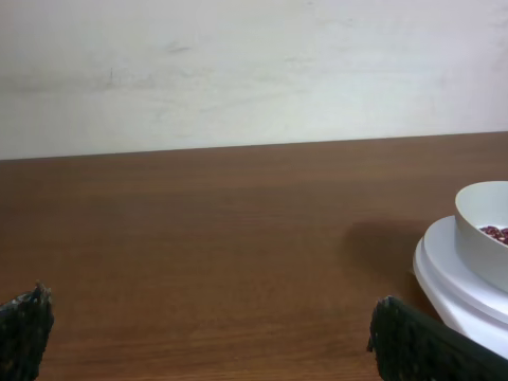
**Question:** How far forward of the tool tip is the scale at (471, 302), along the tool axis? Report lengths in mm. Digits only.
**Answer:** 129

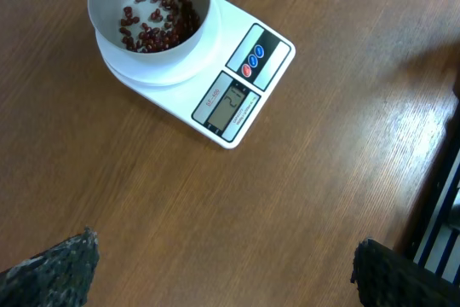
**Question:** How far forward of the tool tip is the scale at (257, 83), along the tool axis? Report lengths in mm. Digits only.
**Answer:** 260

